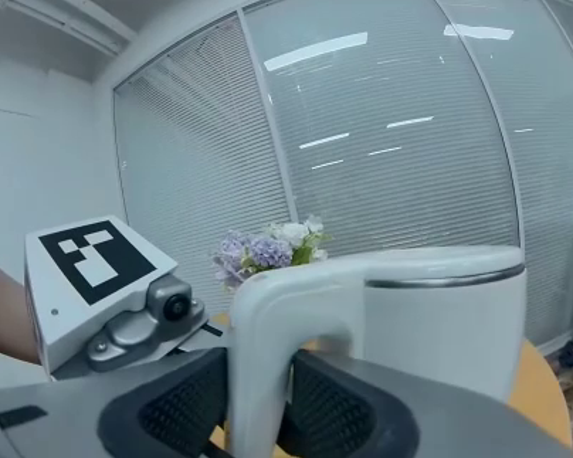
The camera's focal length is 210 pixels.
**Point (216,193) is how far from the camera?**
About 103.0 centimetres.

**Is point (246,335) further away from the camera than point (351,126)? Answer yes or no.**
No.

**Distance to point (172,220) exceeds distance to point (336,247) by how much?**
About 15.3 centimetres.

